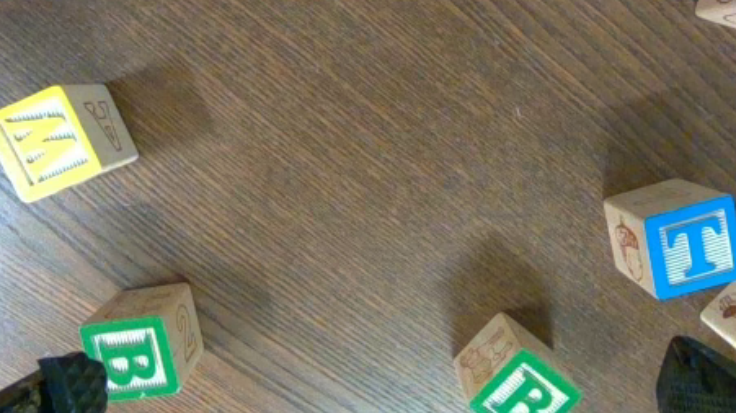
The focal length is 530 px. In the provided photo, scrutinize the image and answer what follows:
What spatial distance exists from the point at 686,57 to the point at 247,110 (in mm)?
163

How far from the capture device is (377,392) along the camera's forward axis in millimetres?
222

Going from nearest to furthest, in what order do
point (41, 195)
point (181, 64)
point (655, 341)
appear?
point (41, 195), point (181, 64), point (655, 341)

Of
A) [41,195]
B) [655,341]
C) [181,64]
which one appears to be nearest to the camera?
[41,195]

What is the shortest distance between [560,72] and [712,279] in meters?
0.088

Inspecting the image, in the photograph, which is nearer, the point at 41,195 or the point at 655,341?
the point at 41,195

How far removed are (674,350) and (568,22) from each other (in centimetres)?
13.8

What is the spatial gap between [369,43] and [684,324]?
16.9 centimetres

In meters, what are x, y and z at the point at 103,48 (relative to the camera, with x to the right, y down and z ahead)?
(-0.096, -0.058, 0.190)

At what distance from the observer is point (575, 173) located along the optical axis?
0.661 feet

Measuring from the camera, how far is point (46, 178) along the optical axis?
170 mm

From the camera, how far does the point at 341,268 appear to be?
210mm

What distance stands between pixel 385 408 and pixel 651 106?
0.159 m

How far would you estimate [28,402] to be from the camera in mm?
74

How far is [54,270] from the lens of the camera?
0.685 ft

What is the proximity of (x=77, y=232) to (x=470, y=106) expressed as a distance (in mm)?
159

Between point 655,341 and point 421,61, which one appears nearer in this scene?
point 421,61

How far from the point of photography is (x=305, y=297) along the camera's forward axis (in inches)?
8.35

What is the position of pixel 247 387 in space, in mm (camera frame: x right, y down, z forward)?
(-50, 75, 221)

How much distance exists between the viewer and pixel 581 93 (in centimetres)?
19.5

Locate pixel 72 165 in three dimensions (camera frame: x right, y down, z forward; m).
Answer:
(-0.095, -0.013, 0.169)

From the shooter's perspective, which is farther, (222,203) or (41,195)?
(222,203)

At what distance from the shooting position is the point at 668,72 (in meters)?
0.193
